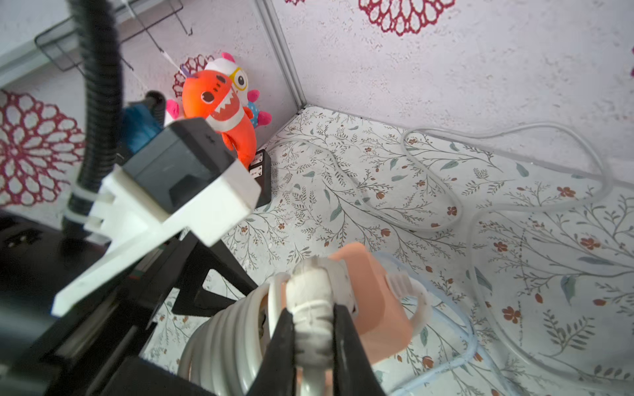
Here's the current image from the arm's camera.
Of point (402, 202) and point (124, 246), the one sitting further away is point (402, 202).
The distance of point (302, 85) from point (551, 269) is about 70 centimetres.
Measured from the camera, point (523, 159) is 37 centimetres away.
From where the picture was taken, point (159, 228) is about 8 centimetres away.
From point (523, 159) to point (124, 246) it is 52 centimetres.
